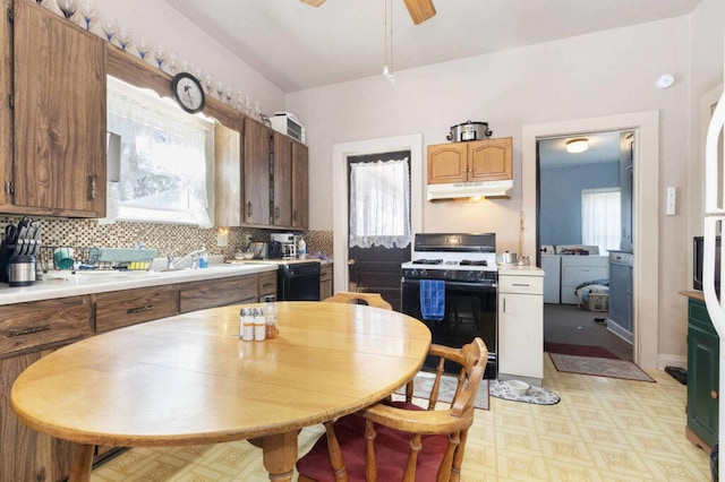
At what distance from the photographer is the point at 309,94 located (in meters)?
4.17

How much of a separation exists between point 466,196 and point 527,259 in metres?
0.82

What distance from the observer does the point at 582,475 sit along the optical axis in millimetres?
1621

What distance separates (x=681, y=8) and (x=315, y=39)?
10.2ft

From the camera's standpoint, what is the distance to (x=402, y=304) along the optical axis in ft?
9.69

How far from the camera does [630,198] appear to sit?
3.87 metres

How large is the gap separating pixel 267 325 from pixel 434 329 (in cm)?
198

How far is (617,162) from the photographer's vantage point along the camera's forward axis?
20.6ft

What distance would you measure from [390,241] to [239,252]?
1612 millimetres

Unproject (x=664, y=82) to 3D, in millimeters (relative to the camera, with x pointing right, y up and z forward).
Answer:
(2586, 1363, 2871)

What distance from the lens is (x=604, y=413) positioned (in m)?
2.20

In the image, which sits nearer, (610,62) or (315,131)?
(610,62)

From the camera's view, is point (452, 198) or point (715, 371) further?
point (452, 198)

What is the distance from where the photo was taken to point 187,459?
5.72 feet

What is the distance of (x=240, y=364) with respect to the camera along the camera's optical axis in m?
0.94

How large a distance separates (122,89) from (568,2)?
344 cm

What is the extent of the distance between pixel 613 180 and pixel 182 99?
724cm

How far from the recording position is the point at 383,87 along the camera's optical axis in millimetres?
3807

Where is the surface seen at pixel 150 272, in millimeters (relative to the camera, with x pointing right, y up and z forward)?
(-1455, -213, 2297)

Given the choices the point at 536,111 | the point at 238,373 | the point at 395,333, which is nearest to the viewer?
the point at 238,373

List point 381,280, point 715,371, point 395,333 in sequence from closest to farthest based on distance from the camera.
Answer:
point 395,333 → point 715,371 → point 381,280

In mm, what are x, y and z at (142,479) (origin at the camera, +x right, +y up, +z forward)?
(-1054, -1141, 1604)

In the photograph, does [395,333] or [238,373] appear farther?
[395,333]
